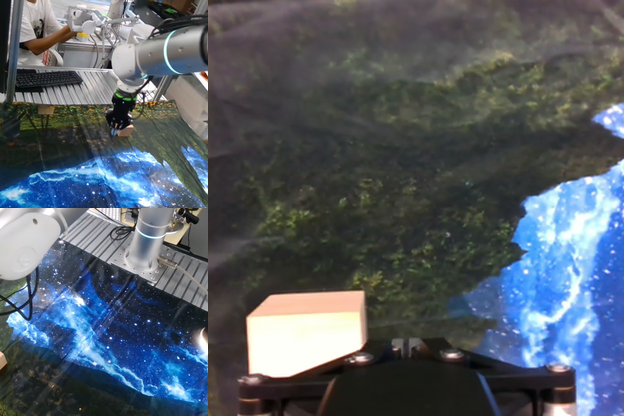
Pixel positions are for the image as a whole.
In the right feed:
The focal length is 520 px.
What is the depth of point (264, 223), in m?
0.33
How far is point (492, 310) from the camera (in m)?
0.34
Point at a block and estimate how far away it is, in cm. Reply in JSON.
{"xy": [305, 331], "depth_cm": 28.1}
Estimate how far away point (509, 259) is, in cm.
34.1
